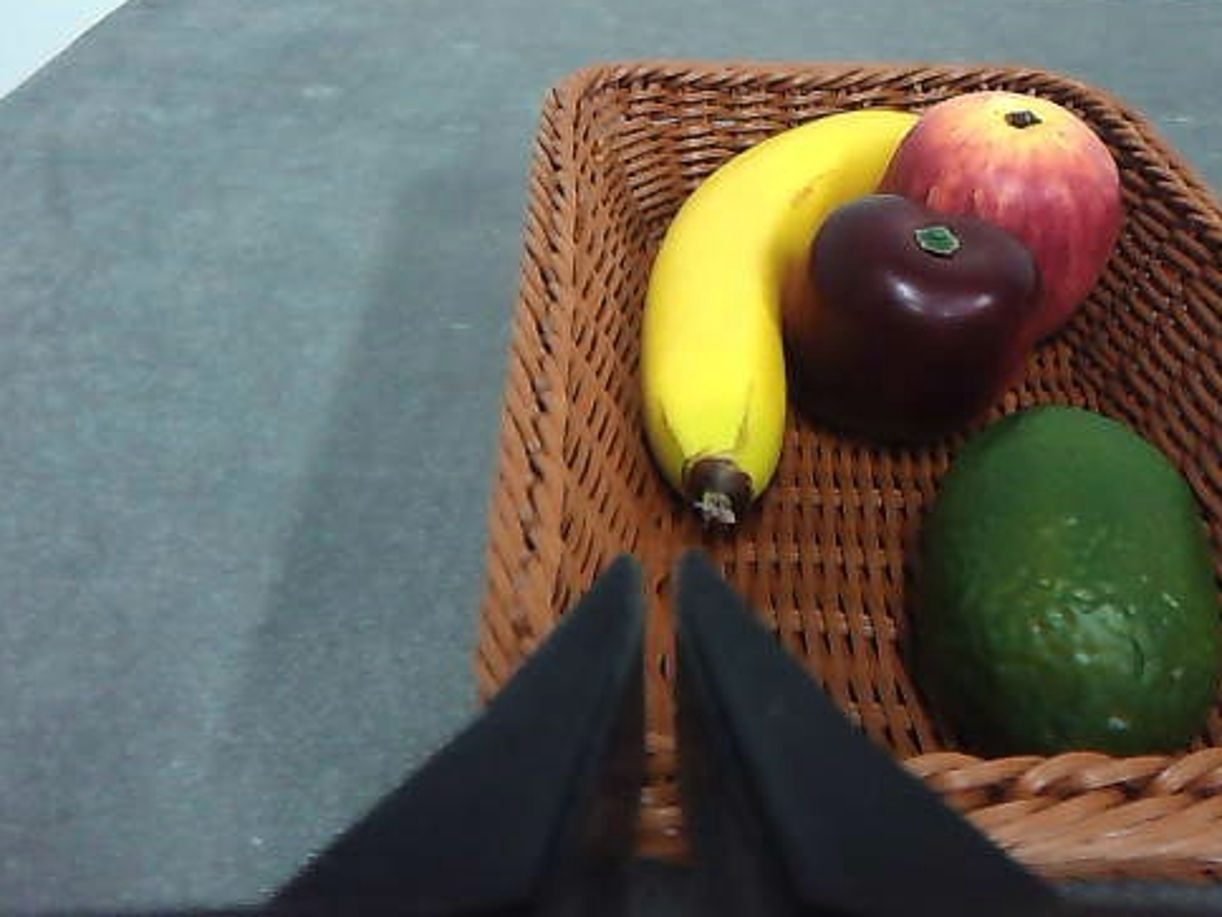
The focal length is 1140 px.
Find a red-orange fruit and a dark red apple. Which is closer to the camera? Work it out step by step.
Red-orange fruit: at (1016, 185), depth ≈ 31.0 cm
Dark red apple: at (912, 314), depth ≈ 27.2 cm
Comparison: 27.2 < 31.0
Closer: dark red apple
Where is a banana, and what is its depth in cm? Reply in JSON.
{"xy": [728, 314], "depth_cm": 28.8}
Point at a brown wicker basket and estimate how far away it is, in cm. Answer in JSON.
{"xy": [564, 463], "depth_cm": 22.7}
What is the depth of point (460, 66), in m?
0.554
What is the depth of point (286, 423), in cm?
32.3
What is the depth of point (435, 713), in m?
0.243
